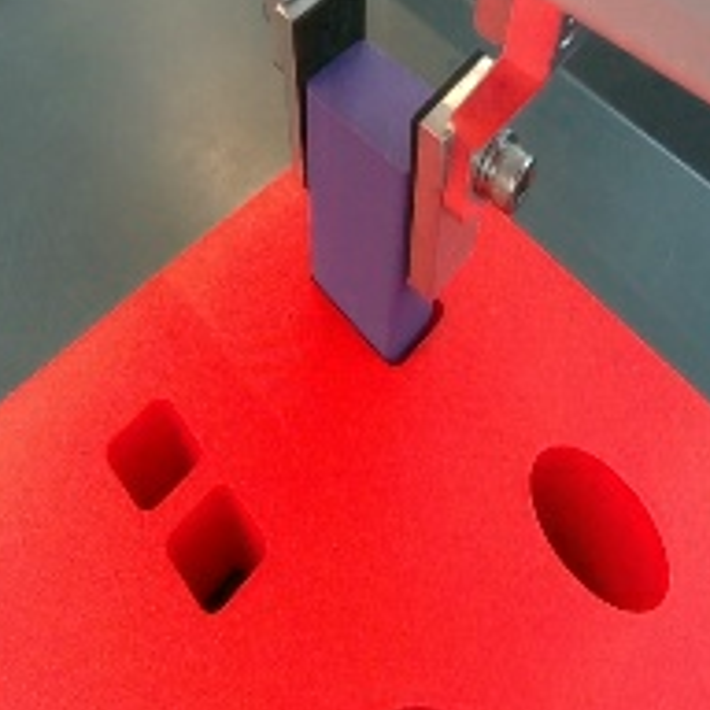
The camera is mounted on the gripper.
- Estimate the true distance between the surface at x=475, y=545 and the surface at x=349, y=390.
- ~4.3 centimeters
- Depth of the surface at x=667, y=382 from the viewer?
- ~16.6 centimeters
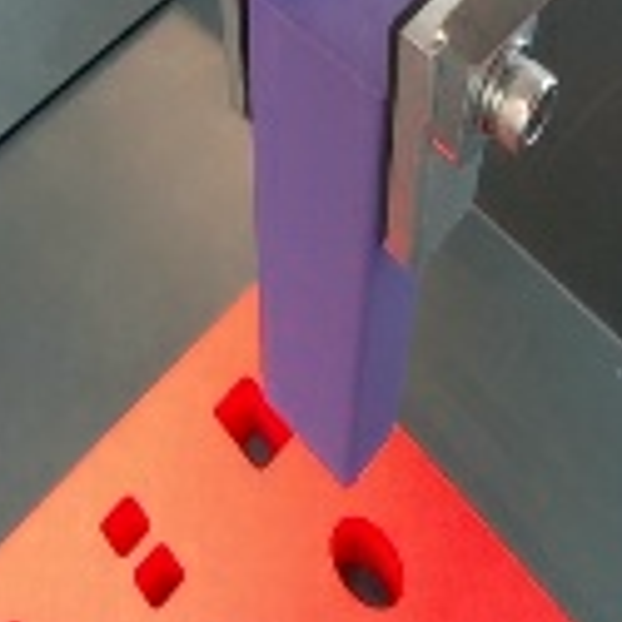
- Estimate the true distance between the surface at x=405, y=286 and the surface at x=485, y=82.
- ~5.7 centimeters
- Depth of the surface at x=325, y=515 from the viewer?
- ~35.7 centimeters
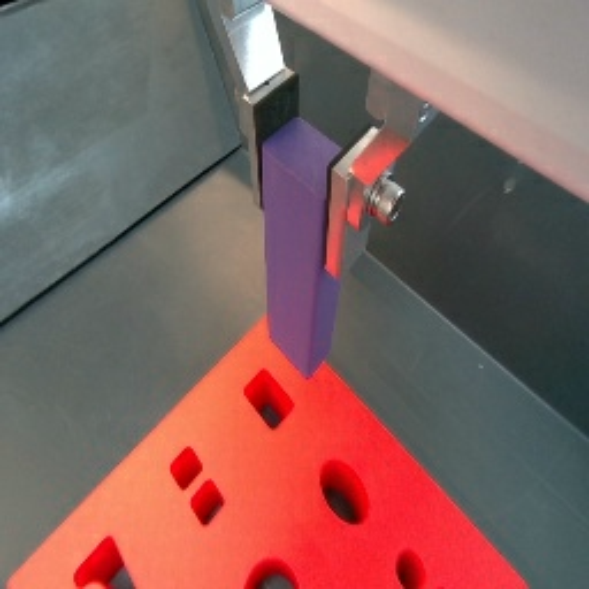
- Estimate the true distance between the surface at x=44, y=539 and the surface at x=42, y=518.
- ~1.3 centimeters
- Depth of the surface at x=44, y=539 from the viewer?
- ~27.5 centimeters
